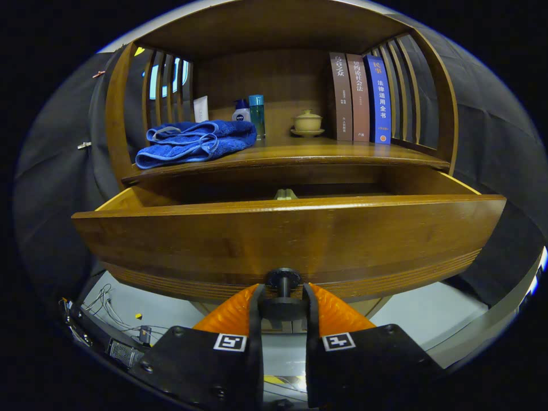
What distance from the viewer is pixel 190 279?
5.89 inches

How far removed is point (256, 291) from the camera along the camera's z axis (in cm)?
11.5

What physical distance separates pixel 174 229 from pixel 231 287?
2.97 inches

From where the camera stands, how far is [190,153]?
9.39 inches

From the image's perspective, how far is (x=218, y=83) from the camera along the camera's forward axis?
0.431 metres

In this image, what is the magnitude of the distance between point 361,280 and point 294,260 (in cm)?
6.7

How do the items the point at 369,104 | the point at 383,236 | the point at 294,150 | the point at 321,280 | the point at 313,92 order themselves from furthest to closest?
the point at 313,92 > the point at 369,104 > the point at 294,150 > the point at 321,280 > the point at 383,236

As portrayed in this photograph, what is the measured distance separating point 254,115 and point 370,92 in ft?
0.938

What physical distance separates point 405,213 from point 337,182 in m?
0.266

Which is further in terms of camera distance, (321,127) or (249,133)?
(321,127)

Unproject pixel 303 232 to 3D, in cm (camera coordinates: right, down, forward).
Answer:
(1.9, 2.0, 11.9)

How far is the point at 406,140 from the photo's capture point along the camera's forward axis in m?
0.304

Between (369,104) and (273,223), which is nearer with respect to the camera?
(273,223)

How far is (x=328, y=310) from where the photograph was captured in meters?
0.089

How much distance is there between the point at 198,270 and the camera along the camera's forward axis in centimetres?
14.2

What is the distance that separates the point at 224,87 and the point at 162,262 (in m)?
0.556

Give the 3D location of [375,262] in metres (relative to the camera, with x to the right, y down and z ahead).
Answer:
(0.082, 0.052, 0.128)

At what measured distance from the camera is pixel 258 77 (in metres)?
0.422

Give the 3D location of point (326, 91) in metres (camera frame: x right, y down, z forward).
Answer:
(0.133, -0.352, 0.396)

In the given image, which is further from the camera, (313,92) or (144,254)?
(313,92)

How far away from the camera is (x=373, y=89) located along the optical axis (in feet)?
0.901

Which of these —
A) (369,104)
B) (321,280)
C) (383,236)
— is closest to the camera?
(383,236)

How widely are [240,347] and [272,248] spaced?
0.266ft
